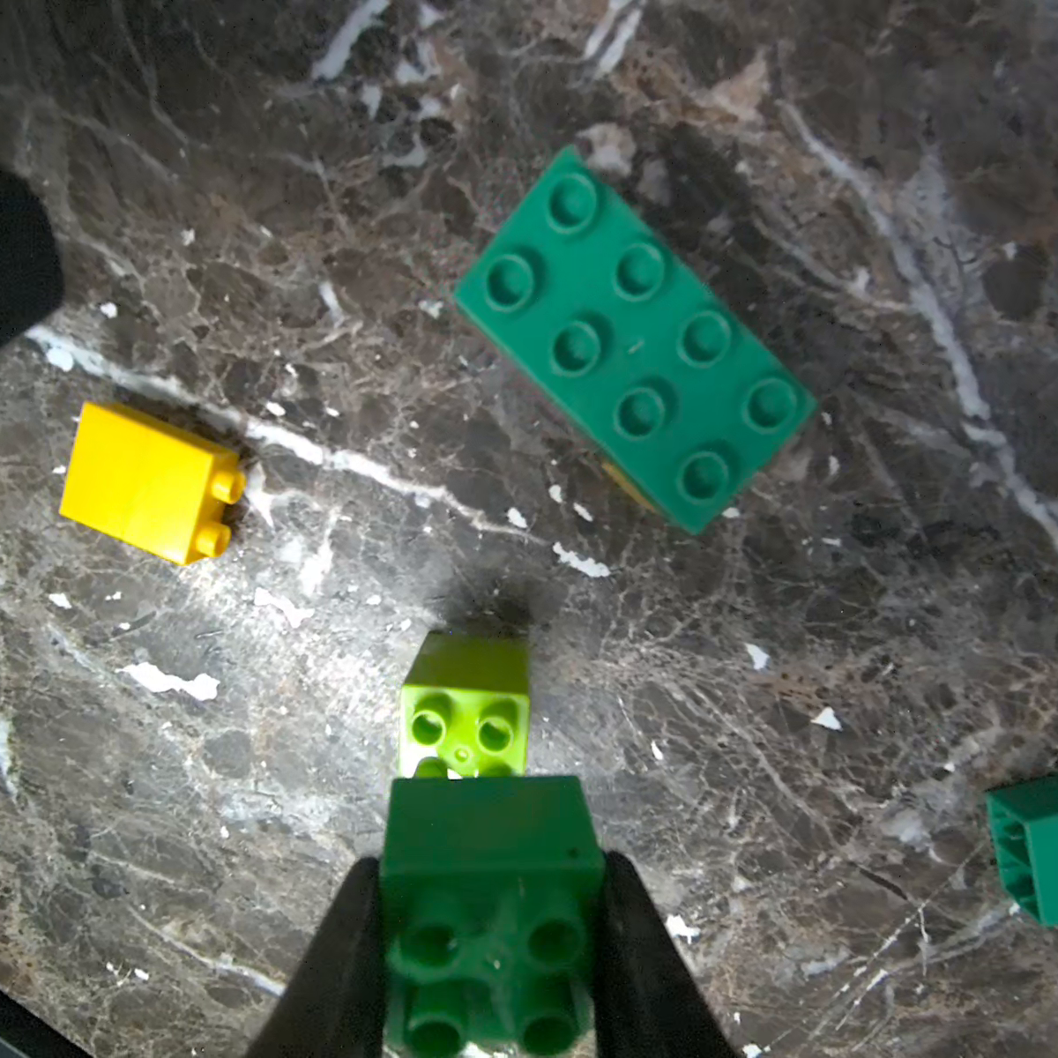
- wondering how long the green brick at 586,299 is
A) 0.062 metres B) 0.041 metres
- A) 0.062 metres
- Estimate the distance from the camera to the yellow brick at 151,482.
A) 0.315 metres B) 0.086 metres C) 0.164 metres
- C) 0.164 metres
